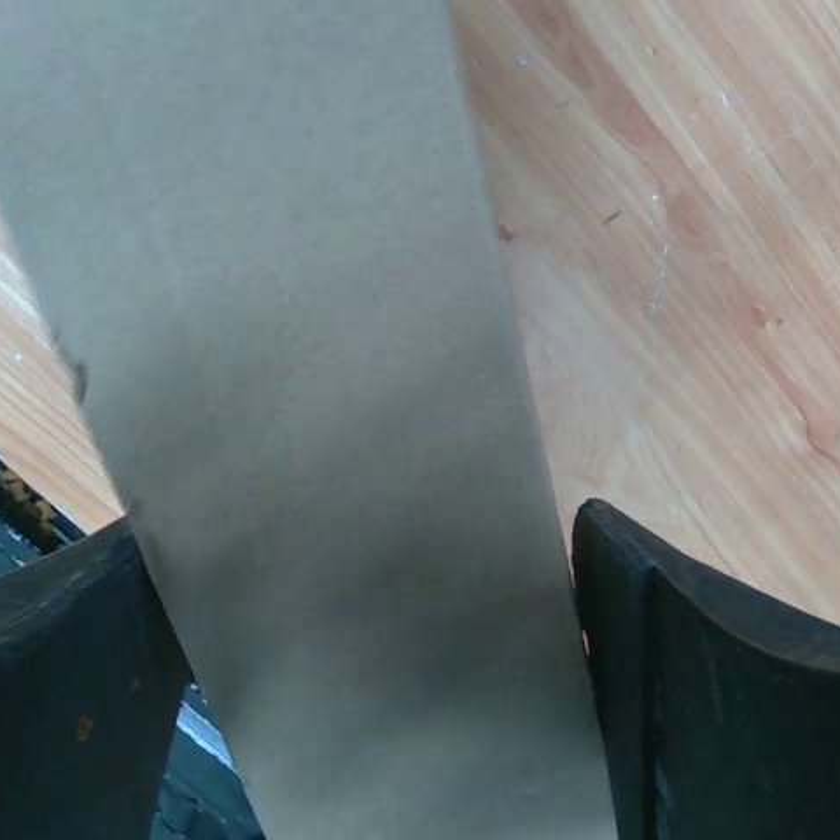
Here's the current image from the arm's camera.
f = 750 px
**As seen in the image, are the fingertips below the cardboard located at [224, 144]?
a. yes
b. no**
a. yes

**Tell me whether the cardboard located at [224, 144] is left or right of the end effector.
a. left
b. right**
a. left

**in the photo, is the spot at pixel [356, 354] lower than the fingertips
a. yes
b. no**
b. no

